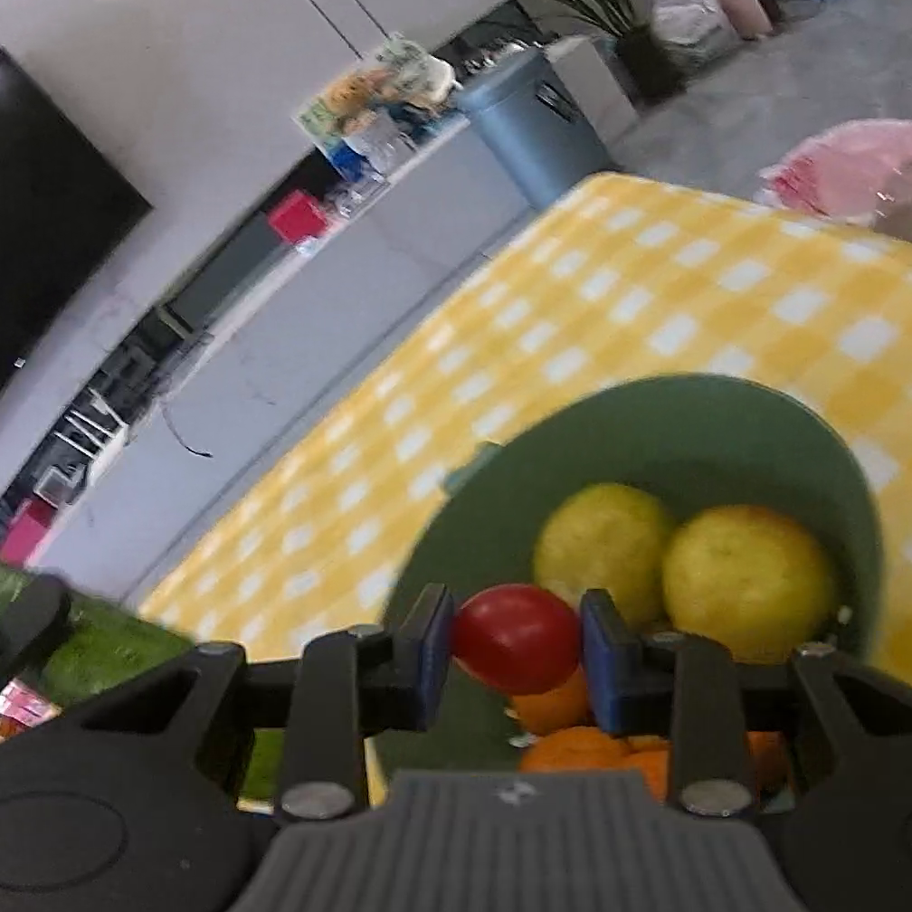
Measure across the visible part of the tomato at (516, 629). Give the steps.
Actual span ≈ 2.2 cm
Opposite edges: (516, 584), (516, 694)
Span in the image = 694 − 584 = 110 px
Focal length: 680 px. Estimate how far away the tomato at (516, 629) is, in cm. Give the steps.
Depth = focal length × actual span ÷ span in the image = 680 × 2.2 ÷ 110 = 13.6 cm
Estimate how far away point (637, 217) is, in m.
0.53
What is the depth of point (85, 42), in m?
1.33
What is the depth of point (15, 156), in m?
1.32
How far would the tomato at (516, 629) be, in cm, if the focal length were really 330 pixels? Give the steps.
Depth = focal length × actual span ÷ span in the image = 330 × 2.2 ÷ 110 = 6.6 cm
